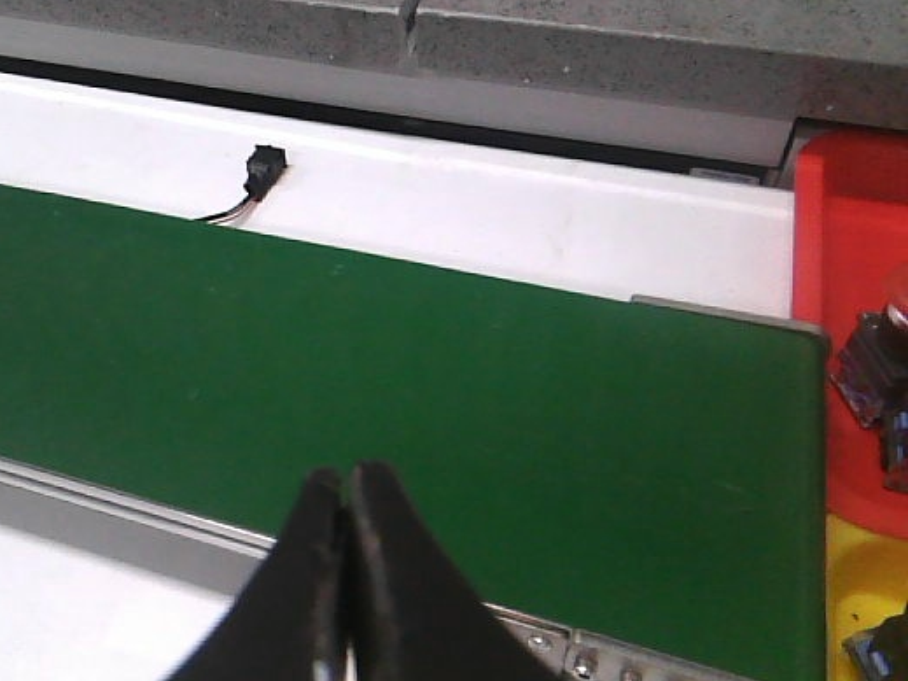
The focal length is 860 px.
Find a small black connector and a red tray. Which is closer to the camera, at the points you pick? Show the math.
Small black connector: at (268, 160), depth ≈ 55.5 cm
Red tray: at (851, 174), depth ≈ 48.8 cm
Depths: 48.8 < 55.5
Answer: red tray
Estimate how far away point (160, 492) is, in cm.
33.4
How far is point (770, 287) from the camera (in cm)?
46.2
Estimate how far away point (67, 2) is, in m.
0.593
